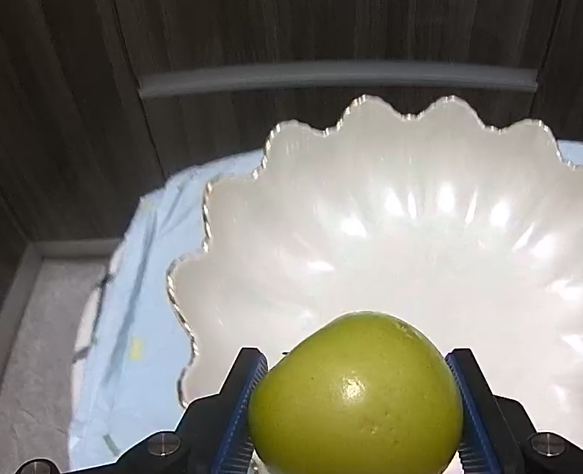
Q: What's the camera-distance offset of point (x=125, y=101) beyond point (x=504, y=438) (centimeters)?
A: 55.4 centimeters
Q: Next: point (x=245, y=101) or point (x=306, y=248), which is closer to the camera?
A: point (x=306, y=248)
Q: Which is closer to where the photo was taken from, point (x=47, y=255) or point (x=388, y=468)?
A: point (x=388, y=468)
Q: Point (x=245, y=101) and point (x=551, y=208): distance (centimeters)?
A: 46.0 centimeters
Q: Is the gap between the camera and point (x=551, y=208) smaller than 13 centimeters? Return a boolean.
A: false
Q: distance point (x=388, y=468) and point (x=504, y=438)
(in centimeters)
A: 2.2 centimeters
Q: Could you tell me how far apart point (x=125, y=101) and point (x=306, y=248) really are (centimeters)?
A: 47.7 centimeters
